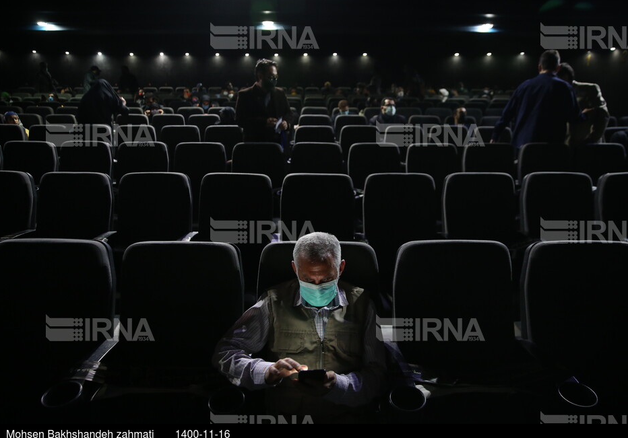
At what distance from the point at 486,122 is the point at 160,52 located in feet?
46.9

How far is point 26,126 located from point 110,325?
5.73 metres

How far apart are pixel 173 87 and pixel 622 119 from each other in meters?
14.7

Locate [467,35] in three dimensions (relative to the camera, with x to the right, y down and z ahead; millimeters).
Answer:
(5137, -6135, 15254)

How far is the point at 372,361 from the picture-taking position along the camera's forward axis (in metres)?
1.44

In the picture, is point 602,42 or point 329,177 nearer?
point 329,177

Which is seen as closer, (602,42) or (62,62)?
(602,42)

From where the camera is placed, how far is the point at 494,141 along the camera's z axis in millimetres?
4012

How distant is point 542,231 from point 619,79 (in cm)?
1351

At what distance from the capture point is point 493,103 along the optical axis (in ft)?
35.7

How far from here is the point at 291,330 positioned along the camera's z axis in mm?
1500

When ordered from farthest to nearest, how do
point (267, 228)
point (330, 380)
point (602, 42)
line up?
point (602, 42) → point (267, 228) → point (330, 380)

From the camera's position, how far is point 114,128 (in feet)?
18.9

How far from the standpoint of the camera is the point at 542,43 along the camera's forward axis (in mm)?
14074

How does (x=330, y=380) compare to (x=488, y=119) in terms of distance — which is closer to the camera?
(x=330, y=380)

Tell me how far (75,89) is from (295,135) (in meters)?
13.2

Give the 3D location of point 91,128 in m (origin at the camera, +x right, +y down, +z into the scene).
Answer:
(-2.30, -0.93, 4.75)

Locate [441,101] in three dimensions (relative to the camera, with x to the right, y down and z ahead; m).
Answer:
(3.13, -2.91, 11.28)

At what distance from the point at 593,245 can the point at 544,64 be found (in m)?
2.74

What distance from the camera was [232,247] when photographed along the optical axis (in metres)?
1.67

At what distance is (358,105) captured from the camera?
382 inches

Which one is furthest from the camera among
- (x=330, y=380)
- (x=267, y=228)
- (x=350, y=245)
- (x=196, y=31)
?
(x=196, y=31)

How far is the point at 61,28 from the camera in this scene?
14.4 metres
